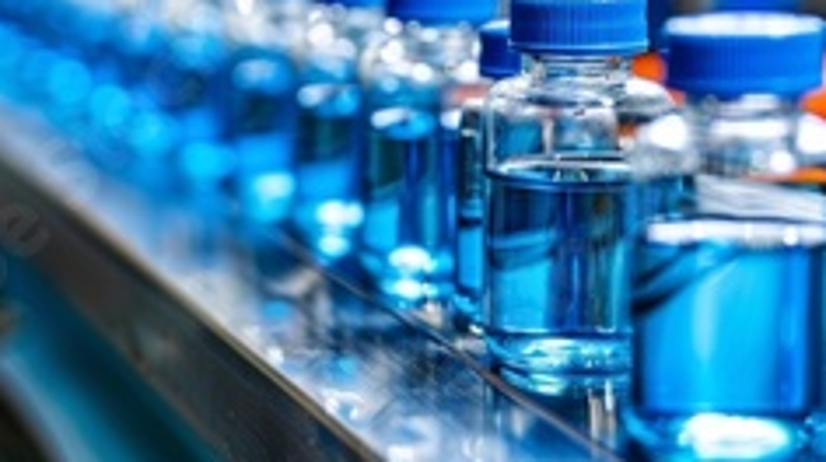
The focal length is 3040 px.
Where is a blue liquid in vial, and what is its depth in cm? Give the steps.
Position in the image: (729, 334)
Edge pixels: (712, 460), (757, 222)
Size in the image = √((757 - 712)² + (460 - 222)²) = 242 px
Real size ≈ 3.1 cm
Distance = focal length × real size / size in the image = 3040 × 3.1 / 242 = 38.9 cm
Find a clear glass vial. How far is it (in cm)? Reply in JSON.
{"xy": [740, 250], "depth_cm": 38.7}
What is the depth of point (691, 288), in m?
0.387
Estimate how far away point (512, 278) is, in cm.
43.0
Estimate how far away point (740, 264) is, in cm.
38.5
